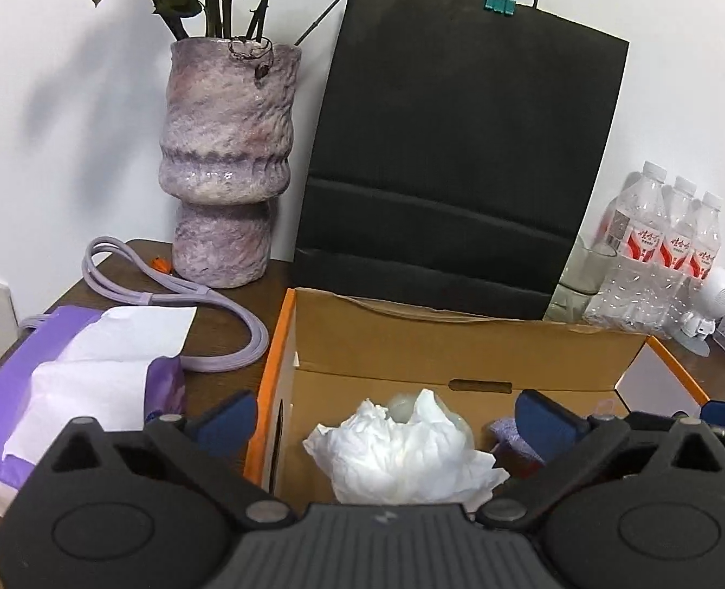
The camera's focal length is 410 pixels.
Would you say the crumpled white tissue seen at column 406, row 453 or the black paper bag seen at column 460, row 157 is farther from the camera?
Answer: the black paper bag
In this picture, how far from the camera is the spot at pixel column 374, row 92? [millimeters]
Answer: ~302mm
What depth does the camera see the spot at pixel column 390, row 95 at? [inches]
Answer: ~12.0in
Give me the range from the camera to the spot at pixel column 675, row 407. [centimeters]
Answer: ~26.3cm
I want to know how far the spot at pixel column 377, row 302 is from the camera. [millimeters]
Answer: ~289mm
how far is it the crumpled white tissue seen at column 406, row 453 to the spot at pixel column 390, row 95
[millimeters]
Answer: ~270mm
